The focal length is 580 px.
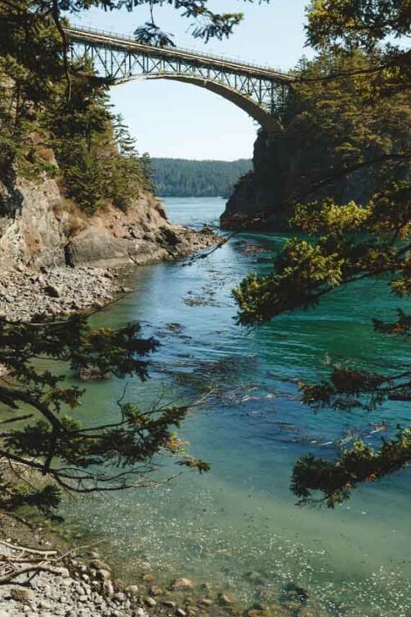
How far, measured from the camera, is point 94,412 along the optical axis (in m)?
13.1

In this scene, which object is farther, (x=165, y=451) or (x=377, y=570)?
(x=165, y=451)

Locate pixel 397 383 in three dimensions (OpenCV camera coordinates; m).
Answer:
(4.93, 1.91, 15.33)

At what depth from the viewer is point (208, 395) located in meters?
14.4

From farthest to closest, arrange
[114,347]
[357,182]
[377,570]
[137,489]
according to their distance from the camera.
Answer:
[357,182] → [137,489] → [377,570] → [114,347]

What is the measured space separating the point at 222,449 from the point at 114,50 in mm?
36399

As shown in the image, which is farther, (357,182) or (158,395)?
(357,182)

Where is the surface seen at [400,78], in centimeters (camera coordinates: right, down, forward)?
(177, -209, 521)

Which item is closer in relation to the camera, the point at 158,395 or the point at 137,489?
the point at 137,489

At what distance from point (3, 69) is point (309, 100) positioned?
41.6 metres

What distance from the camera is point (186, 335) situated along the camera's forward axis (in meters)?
19.7

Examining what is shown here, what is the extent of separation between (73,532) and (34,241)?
2151 centimetres

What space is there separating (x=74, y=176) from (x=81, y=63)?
96.4 ft

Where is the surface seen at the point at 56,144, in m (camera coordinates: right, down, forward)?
(-8.30, -9.12, 31.78)

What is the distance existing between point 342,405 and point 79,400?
9.49 meters

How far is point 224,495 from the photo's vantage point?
33.1 feet

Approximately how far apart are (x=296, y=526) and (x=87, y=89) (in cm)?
719

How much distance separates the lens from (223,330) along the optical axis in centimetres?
2038

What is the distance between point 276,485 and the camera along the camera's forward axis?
34.2ft

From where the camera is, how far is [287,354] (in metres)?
17.7

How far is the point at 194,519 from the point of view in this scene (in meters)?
9.41

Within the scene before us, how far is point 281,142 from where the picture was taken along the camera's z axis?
209ft

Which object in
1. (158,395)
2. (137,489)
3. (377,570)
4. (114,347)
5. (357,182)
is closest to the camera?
(114,347)
